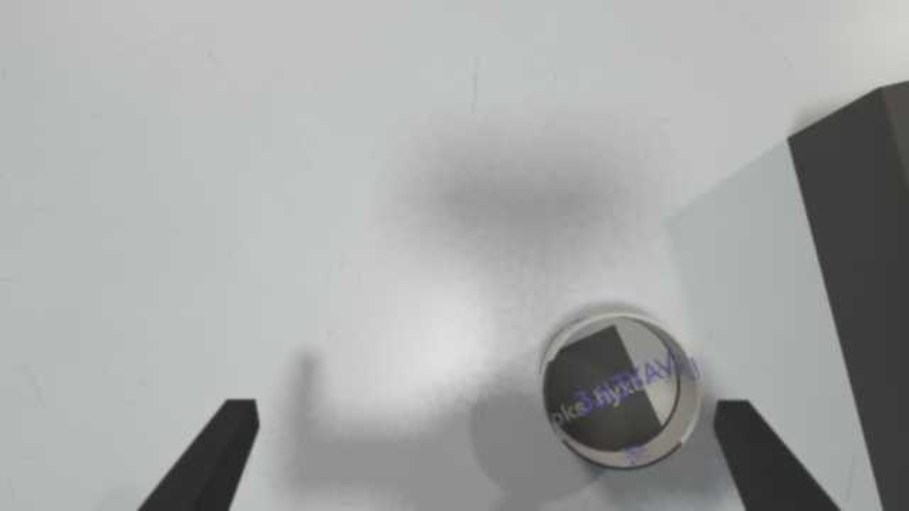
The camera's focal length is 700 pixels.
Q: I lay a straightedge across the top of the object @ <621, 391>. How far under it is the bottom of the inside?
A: ~20 mm
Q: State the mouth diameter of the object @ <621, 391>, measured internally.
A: ~40 mm
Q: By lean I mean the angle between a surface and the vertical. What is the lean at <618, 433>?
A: ~90°
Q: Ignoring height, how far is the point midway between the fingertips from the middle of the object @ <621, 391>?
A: ~37 mm
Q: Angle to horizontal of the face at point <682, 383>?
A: ~87°
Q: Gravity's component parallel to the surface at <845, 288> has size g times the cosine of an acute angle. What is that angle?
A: ~0°
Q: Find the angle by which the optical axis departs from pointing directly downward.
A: ~5°
